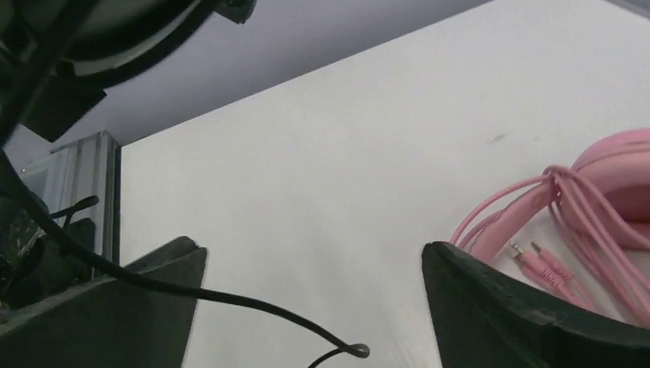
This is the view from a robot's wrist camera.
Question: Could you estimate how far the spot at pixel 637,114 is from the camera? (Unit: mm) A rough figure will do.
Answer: approximately 440 millimeters

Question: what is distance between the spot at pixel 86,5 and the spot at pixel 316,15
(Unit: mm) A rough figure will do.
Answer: approximately 613 millimeters

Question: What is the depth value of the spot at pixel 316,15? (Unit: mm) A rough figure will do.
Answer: approximately 643 millimeters

